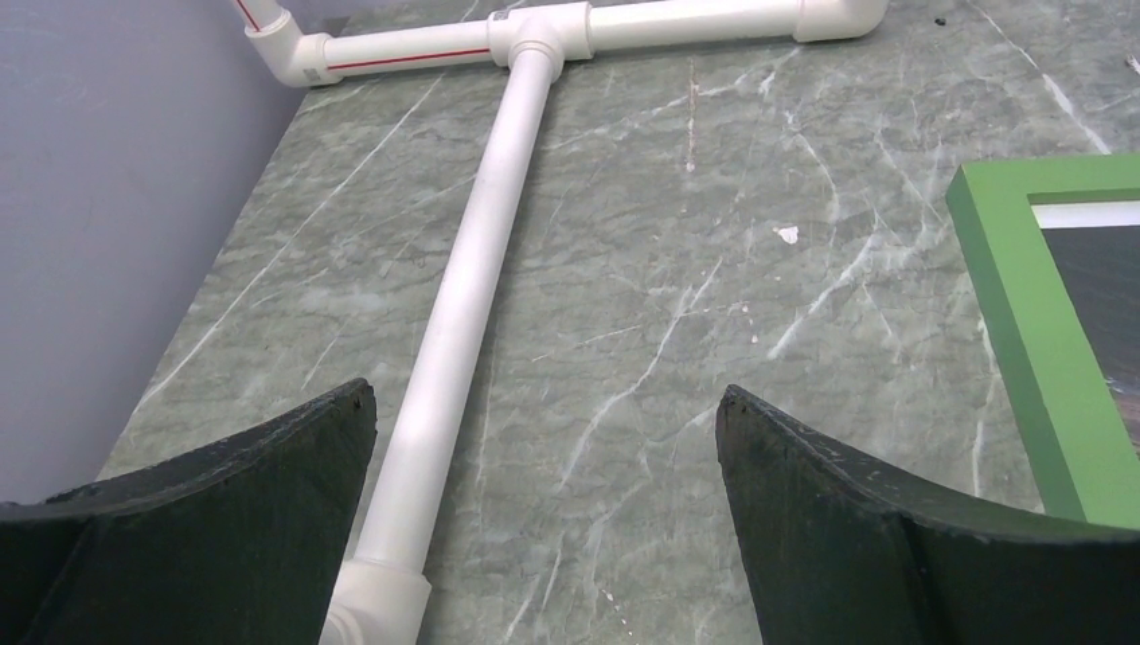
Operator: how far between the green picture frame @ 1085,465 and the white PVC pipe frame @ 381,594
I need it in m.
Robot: 0.231
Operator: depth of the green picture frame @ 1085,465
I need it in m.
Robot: 0.183
